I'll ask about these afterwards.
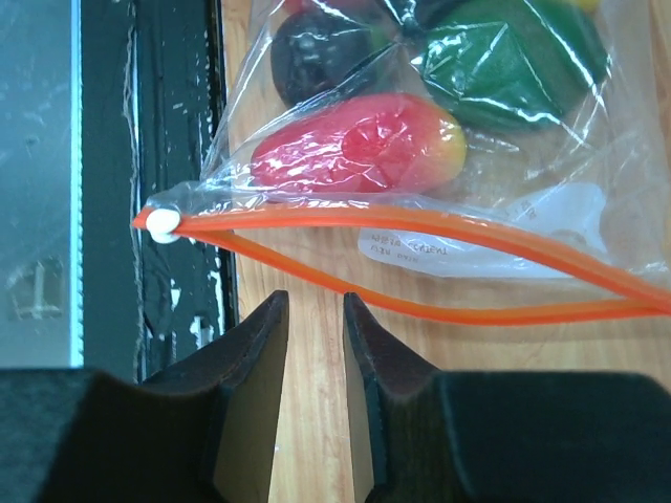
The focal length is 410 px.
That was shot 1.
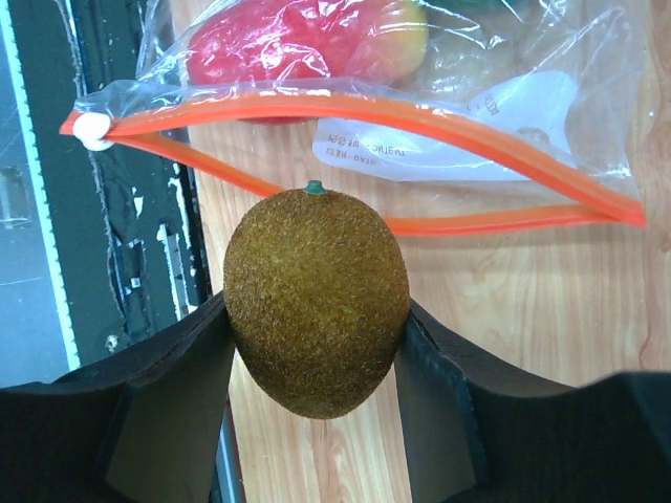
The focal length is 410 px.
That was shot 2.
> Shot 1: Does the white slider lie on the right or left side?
left
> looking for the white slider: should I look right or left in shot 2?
left
